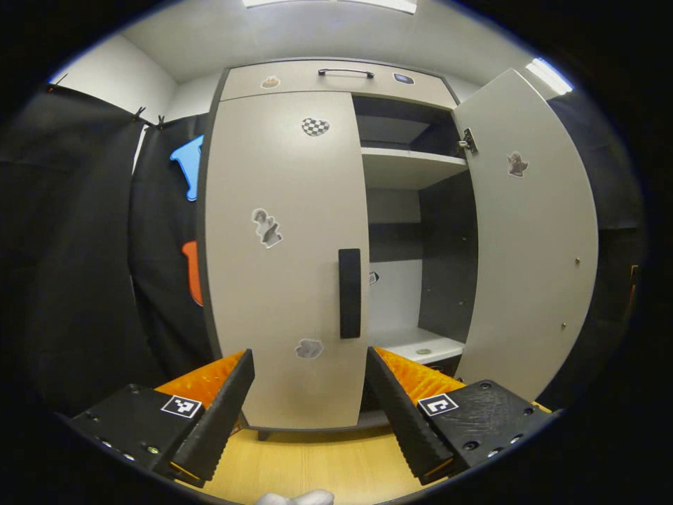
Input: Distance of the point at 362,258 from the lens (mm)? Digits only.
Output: 332
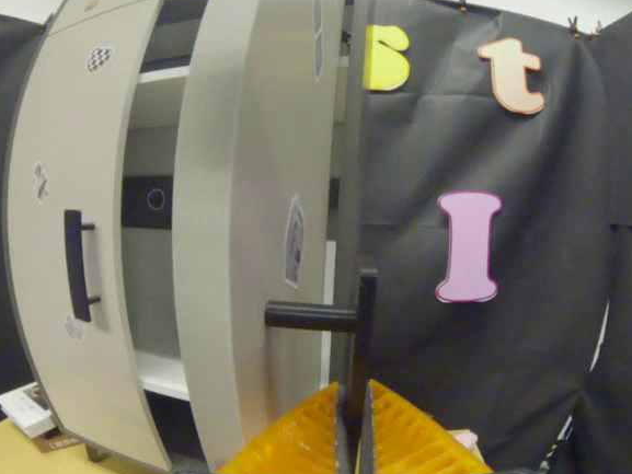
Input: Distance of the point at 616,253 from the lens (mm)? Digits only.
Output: 700
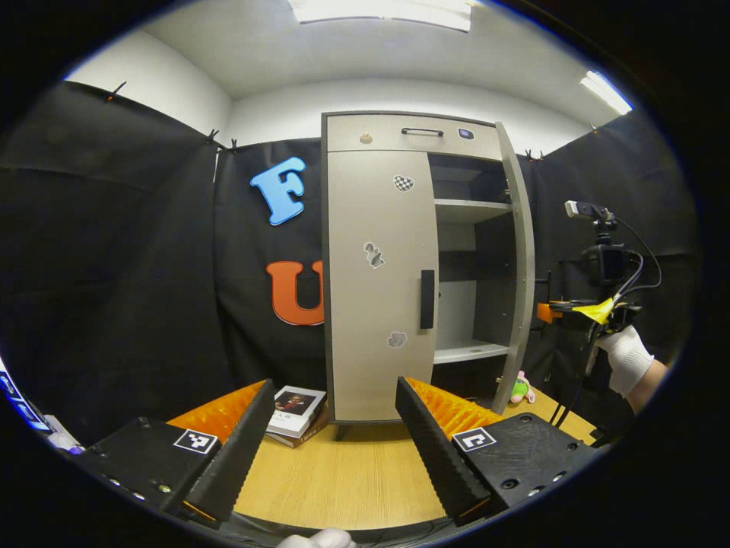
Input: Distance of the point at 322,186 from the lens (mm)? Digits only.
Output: 530
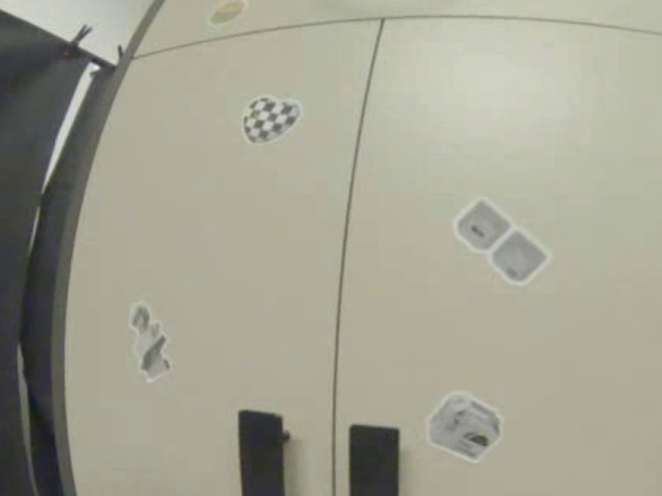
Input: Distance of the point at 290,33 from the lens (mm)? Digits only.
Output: 409
